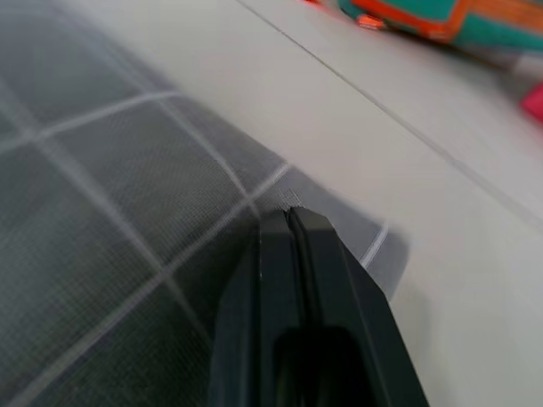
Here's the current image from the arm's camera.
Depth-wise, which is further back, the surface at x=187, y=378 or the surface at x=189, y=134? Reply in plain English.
Between the surface at x=187, y=378 and the surface at x=189, y=134, the one lying at greater depth is the surface at x=189, y=134.
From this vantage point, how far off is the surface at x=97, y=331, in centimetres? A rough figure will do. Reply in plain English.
The surface at x=97, y=331 has a depth from the camera of 7cm.
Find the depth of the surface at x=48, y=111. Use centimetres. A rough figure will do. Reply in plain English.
The surface at x=48, y=111 has a depth from the camera of 9cm.
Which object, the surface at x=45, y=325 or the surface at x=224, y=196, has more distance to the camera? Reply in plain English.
Of the surface at x=45, y=325 and the surface at x=224, y=196, the one sitting further away is the surface at x=224, y=196.
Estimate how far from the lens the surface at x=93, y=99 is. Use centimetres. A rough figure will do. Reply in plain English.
The surface at x=93, y=99 appears at a camera distance of 10cm.
